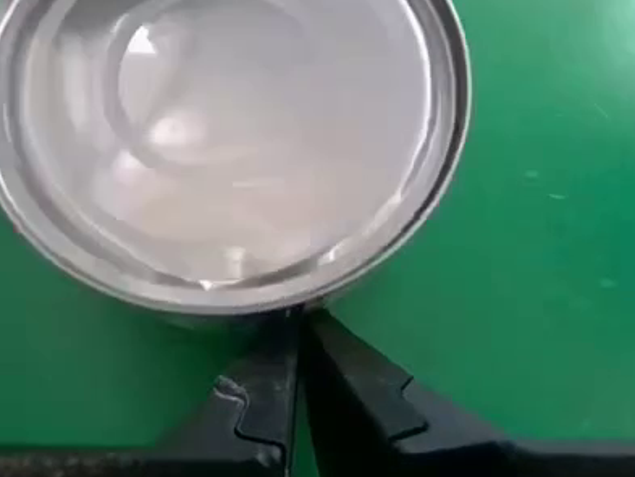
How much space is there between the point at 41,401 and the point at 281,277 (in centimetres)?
5.6

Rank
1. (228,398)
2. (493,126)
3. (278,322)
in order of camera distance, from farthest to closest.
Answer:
(493,126)
(278,322)
(228,398)

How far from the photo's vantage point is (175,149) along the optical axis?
0.081 m

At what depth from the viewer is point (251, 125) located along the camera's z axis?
8.2 cm

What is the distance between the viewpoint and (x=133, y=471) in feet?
0.108

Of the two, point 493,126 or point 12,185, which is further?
point 493,126

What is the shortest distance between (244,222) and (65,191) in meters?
0.028

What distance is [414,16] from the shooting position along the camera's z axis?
3.35 inches

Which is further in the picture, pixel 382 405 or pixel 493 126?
pixel 493 126

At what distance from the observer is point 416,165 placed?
81 millimetres

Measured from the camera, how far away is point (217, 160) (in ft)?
0.264

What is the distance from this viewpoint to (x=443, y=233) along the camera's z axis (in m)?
0.111

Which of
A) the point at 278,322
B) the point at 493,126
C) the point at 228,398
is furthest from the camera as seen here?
the point at 493,126

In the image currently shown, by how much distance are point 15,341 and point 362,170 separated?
0.074 meters

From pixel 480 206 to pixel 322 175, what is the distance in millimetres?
49

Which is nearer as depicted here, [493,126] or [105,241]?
[105,241]

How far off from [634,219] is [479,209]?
0.106 feet

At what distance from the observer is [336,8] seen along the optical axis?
0.084 meters

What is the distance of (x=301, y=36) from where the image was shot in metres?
0.084

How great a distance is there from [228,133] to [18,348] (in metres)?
0.060

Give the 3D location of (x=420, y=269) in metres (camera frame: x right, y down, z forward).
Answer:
(0.020, 0.006, 0.107)

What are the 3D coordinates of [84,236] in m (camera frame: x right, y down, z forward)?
(-0.035, 0.000, 0.076)

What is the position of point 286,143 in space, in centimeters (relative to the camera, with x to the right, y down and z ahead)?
(-0.5, -1.5, 8.2)
